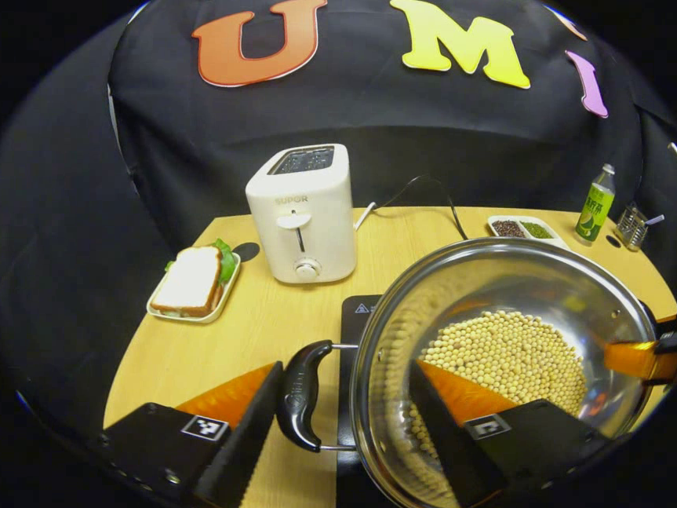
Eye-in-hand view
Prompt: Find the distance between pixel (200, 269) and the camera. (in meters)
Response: Approx. 0.307 m

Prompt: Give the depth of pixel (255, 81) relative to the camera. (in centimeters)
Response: Approx. 37.2 cm

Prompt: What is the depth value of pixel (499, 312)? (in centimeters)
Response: Approx. 19.0 cm

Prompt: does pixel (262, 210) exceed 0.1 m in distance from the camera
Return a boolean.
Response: True

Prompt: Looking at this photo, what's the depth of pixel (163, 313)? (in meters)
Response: Approx. 0.265 m

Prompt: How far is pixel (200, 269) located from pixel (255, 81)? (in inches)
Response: Approx. 16.8 in

